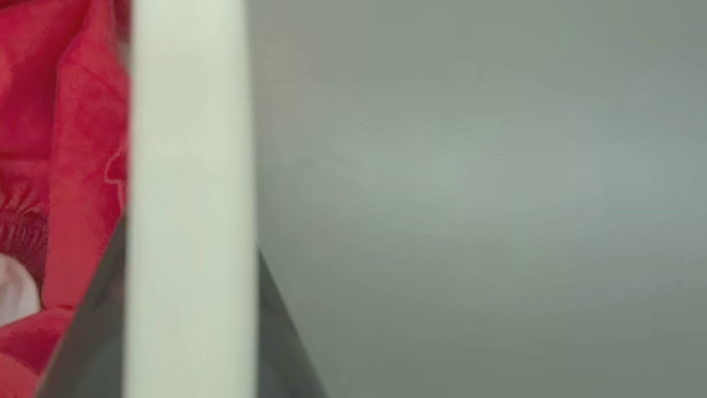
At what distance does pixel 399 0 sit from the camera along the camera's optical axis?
10.26 inches

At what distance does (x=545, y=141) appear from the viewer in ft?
0.863

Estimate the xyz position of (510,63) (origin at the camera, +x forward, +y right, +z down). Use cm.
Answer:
(26.3, 5.9, -5.3)

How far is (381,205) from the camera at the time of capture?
0.847 ft

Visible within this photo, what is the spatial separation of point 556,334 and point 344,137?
111 mm

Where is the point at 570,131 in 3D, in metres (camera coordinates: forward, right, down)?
(0.265, 0.081, -0.026)

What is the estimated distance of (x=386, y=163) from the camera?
0.259 metres

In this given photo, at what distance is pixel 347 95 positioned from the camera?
0.259 m

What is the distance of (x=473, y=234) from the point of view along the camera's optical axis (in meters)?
0.259

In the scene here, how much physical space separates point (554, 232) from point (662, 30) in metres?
0.091

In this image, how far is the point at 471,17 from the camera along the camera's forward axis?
26.2 centimetres

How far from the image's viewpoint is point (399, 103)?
260mm

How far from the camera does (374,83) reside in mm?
259

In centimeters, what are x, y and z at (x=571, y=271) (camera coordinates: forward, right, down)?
(26.3, 8.1, 2.8)

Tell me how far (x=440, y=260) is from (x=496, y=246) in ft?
0.069
